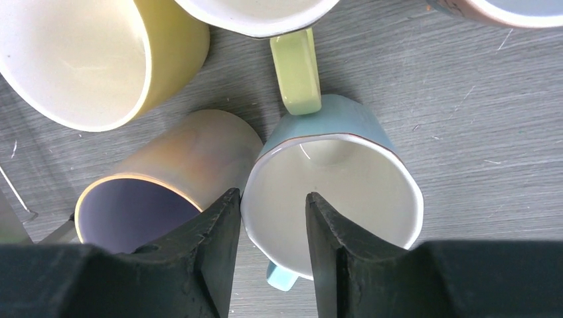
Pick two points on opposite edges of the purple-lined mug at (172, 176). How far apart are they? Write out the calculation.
Real size ≈ 13.0 cm
Edge pixels: (77, 232), (253, 130)
Size in the image = √((253 − 77)² + (232 − 130)²) = 203 px
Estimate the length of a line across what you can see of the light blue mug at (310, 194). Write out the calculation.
Real size ≈ 7.6 cm
Edge pixels: (243, 223), (398, 157)
Size in the image = √((398 − 243)² + (223 − 157)²) = 168 px
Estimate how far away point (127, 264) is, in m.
0.042
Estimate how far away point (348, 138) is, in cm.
11.3
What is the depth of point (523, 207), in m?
0.234
